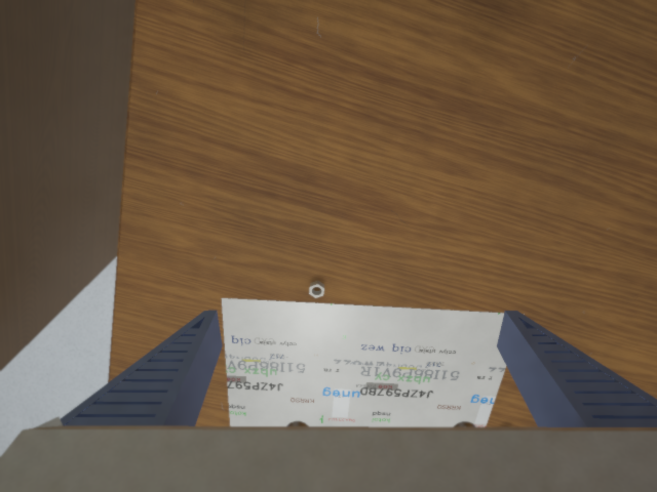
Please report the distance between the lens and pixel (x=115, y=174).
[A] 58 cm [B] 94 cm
[B] 94 cm

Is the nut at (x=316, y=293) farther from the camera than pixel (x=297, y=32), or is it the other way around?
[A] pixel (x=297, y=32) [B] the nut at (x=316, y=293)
[B] the nut at (x=316, y=293)

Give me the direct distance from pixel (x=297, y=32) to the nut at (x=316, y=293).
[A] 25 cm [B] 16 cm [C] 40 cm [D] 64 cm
[B] 16 cm

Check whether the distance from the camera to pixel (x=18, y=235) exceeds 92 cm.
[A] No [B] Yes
[A] No

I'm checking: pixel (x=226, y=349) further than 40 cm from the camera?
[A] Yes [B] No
[B] No

